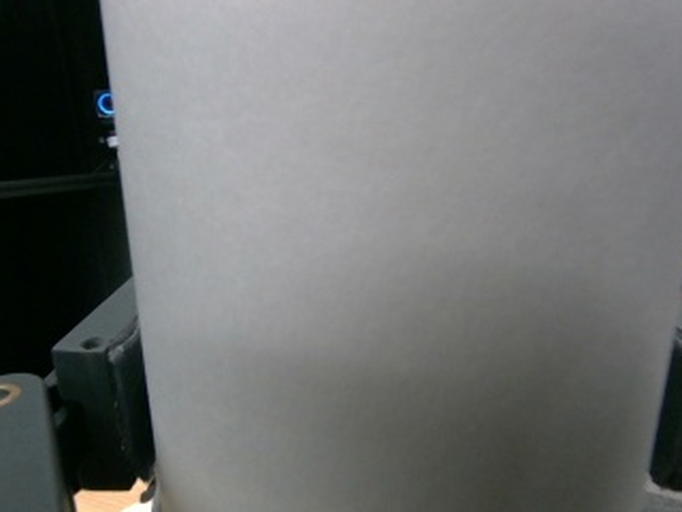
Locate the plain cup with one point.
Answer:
(414,257)

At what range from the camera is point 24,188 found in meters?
1.09

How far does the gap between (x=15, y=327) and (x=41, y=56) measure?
26.64 inches

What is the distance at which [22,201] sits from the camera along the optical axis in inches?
43.39

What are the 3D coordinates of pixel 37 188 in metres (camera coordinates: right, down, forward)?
(-0.742, -0.164, 1.124)

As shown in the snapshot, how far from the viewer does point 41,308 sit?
3.885 feet

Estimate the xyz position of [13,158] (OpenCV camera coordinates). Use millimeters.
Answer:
(-781, -231, 1098)

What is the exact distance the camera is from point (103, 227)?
4.298 feet

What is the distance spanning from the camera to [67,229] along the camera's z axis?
121.7cm

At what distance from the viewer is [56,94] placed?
1.19 m

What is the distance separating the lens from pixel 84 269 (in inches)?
50.33

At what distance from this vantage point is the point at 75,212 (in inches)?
48.57

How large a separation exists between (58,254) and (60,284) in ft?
0.27
